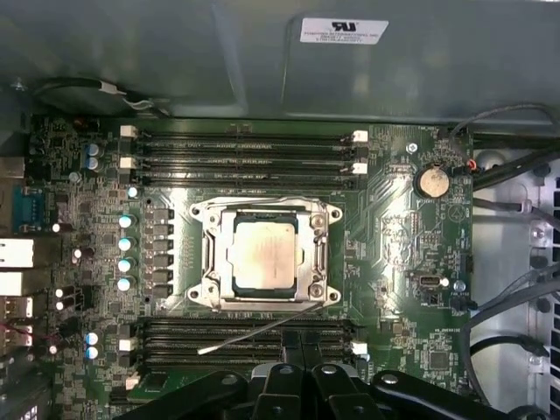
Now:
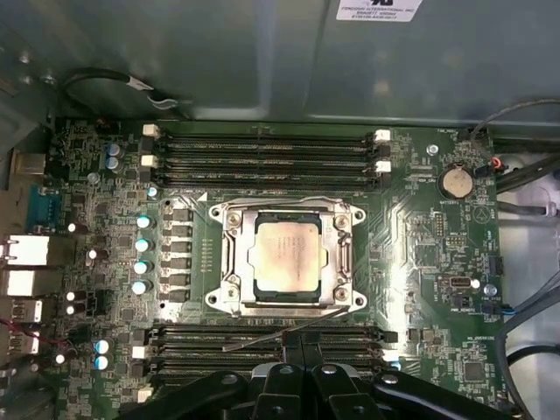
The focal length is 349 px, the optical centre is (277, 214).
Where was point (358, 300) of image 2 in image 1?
[332, 295]
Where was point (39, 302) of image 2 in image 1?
[30, 299]
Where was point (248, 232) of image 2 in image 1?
[227, 231]
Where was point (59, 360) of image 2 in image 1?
[52, 351]
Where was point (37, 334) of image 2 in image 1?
[29, 329]
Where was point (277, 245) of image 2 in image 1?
[255, 244]
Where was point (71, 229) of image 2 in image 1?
[55, 230]
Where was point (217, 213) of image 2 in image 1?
[197, 211]
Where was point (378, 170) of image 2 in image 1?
[355, 171]
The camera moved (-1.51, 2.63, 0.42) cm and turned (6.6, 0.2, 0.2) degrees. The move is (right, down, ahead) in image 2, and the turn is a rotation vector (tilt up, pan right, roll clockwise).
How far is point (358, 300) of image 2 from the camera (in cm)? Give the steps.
Match in image 1: (332, 295)
Lens distortion: small
Without the rotation = (332, 295) rotated by (-6.6, -0.2, -0.2) degrees = (333, 338)
Shift in y = 338 − 300 = 38 px
Pixels from centre = 338 − 214 = 124 px
Depth = (focal length × move down − pixels from centre × move ahead) ÷ shift = (349 × 2.63 − 124 × 0.42) ÷ 38 = (917.87 − 52.08) ÷ 38 = 865.79 ÷ 38 = 22.8 cm
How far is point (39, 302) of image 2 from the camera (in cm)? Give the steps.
Match in image 1: (30, 299)
Lens distortion: small
Without the rotation = (30, 299) rotated by (-6.6, -0.2, -0.2) degrees = (20, 344)
Shift in y = 344 − 302 = 42 px
Pixels from centre = 344 − 214 = 130 px
Depth = (focal length × move down − pixels from centre × move ahead) ÷ shift = (349 × 2.63 − 130 × 0.42) ÷ 42 = (917.87 − 54.6) ÷ 42 = 863.27 ÷ 42 = 20.6 cm
